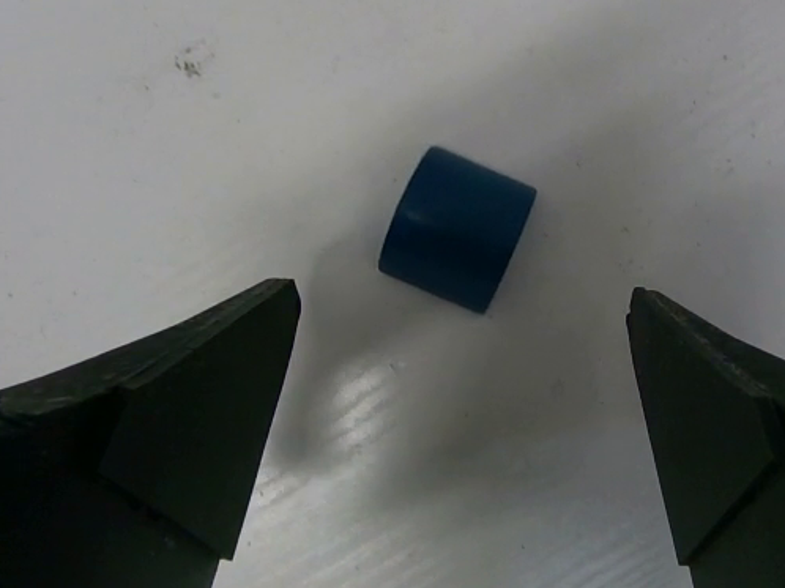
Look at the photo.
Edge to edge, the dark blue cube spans 3.0 cm.
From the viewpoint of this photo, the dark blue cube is 15.0 cm away.
